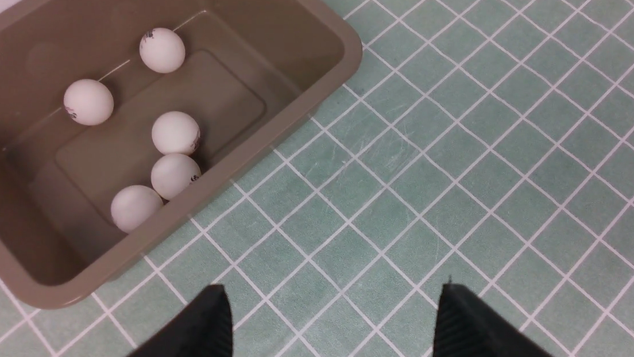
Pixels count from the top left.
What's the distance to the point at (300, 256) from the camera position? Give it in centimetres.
43.1
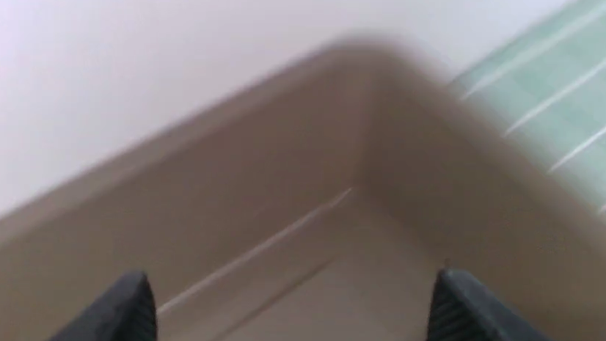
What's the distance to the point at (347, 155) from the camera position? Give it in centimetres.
37.0
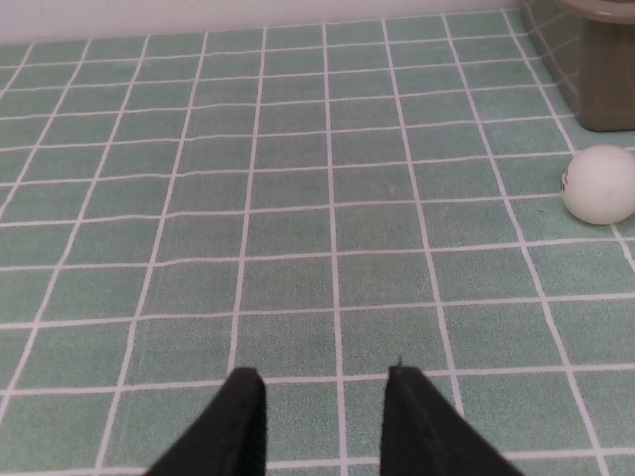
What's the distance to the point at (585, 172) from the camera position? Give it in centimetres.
33.6
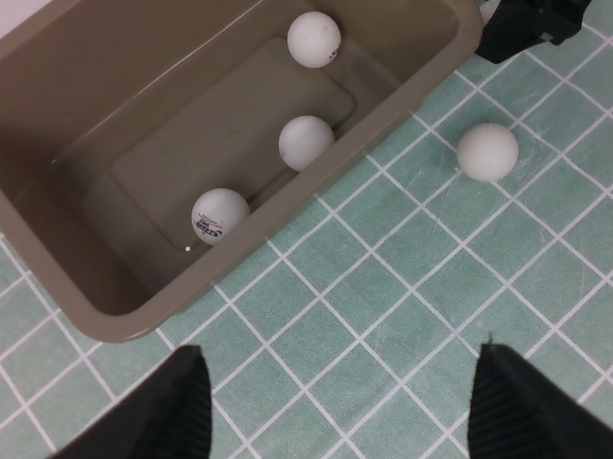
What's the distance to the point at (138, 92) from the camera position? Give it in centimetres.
52.2
